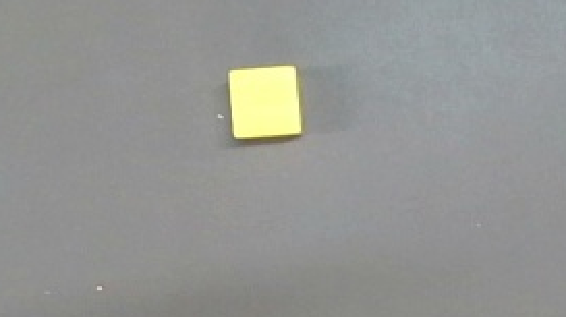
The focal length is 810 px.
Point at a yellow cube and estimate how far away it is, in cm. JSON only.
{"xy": [264, 96], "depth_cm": 59.6}
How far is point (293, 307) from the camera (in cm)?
65.6
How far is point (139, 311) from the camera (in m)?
0.660
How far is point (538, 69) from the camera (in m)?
0.621
